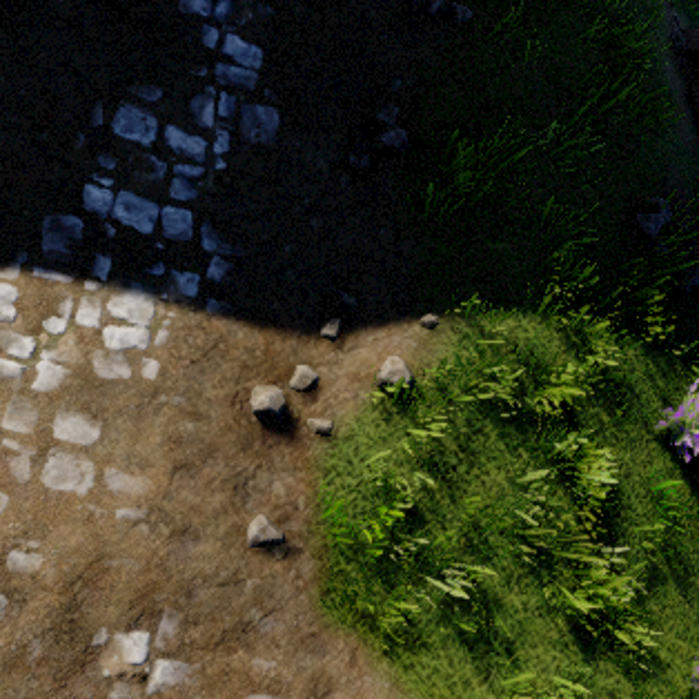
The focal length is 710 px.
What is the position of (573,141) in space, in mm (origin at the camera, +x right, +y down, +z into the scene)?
(2141, -1938, 7012)

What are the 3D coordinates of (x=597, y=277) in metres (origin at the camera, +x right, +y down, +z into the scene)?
(2.27, -0.63, 6.56)

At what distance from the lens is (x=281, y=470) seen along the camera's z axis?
563 cm

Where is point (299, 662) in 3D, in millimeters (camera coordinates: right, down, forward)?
(-371, 2347, 5091)

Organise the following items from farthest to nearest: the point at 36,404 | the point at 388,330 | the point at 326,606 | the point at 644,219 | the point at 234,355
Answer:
the point at 644,219, the point at 388,330, the point at 234,355, the point at 326,606, the point at 36,404

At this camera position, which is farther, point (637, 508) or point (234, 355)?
point (637, 508)

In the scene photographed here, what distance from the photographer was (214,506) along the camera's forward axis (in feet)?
17.1

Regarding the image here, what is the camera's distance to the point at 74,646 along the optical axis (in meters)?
4.49

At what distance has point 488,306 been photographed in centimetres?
654

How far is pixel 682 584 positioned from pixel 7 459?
6.06 meters

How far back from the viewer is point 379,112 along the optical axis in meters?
6.63

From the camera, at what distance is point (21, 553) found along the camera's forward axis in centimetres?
456

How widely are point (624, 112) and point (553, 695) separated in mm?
5916

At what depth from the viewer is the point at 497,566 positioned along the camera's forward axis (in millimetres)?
5960

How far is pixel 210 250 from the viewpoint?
5983 millimetres

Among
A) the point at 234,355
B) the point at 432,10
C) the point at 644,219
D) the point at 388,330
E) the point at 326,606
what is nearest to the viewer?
the point at 326,606

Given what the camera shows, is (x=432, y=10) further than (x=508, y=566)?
Yes

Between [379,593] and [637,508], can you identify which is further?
[637,508]

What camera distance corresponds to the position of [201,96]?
616 cm

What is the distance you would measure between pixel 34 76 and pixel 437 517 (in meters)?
4.66

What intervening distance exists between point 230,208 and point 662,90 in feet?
16.3

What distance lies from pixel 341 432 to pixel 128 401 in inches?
68.2

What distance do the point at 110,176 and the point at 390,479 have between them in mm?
3226
